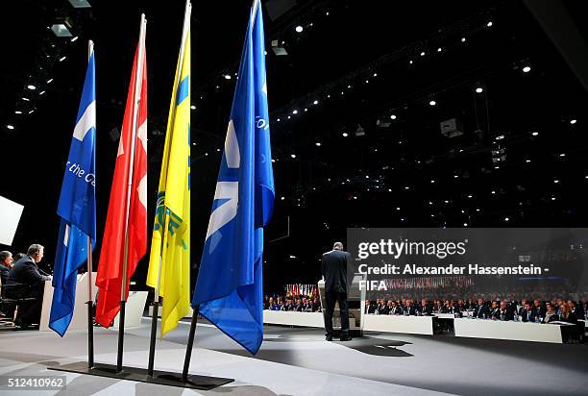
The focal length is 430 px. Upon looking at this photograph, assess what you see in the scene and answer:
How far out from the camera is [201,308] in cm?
275

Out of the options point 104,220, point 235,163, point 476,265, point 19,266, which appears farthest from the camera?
point 104,220

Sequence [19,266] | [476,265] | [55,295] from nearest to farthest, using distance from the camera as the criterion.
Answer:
1. [55,295]
2. [19,266]
3. [476,265]

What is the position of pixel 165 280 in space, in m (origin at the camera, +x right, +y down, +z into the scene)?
(-0.87, 0.56, 2.95)

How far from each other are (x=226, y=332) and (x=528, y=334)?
548 centimetres

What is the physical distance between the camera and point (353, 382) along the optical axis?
120 inches

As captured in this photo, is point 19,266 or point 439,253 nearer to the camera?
point 19,266

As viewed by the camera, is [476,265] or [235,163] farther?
[476,265]

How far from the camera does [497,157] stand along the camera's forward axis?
970cm

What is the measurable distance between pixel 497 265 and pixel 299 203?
5.87 metres

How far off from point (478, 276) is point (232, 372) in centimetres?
783

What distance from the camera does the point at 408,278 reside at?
9695 millimetres

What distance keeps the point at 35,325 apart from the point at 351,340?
4.96 metres

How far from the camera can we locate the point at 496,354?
15.9 ft

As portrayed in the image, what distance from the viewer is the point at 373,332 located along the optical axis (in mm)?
7527

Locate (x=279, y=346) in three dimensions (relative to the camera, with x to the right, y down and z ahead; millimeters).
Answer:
(-188, 1869, 5453)

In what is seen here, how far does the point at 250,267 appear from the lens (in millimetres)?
2639

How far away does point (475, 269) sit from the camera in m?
9.76

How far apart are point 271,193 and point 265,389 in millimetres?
1258

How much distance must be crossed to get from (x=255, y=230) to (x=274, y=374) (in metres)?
1.18

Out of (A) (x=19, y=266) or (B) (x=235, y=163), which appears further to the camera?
(A) (x=19, y=266)

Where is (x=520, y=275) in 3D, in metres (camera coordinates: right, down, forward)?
(5.14, 1.76, 9.84)

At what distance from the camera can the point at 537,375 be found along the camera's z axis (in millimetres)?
3623
